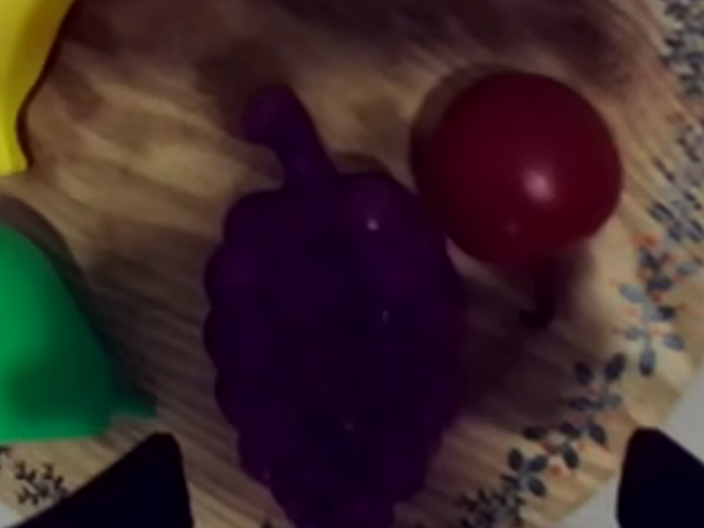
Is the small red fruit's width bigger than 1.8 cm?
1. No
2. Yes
2
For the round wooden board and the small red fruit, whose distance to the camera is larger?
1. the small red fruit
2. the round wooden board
2
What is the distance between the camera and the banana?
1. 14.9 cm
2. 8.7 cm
1
